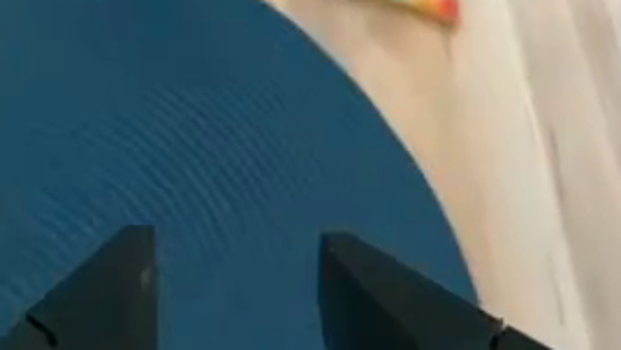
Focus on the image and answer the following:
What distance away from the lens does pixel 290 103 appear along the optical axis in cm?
32.9

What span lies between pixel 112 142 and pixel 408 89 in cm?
15.1

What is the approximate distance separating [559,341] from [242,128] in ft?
0.519

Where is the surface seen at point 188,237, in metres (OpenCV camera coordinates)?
(-0.046, 0.023, 0.280)

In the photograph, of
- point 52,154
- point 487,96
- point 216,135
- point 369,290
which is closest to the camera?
point 369,290

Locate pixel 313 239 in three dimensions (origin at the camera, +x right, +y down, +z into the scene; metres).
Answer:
(0.000, 0.025, 0.303)

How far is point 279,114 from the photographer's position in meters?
0.323

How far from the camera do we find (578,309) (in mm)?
349

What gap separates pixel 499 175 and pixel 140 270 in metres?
0.296

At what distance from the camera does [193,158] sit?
29.5 centimetres

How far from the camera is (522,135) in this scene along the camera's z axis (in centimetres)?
38.5

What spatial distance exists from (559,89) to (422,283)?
34.6 cm

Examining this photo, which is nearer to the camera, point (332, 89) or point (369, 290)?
point (369, 290)

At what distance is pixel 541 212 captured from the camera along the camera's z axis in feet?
1.203

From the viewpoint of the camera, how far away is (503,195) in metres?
0.361

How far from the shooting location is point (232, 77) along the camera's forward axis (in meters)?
0.322

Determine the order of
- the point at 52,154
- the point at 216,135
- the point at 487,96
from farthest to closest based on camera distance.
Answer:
the point at 487,96
the point at 216,135
the point at 52,154

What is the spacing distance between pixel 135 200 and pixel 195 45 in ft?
0.267

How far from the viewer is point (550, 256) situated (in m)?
0.357

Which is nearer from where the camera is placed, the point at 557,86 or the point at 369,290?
the point at 369,290

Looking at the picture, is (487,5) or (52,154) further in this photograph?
(487,5)

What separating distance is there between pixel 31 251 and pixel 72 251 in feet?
0.048

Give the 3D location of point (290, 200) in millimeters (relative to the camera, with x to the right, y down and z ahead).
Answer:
(-9, 10, 306)
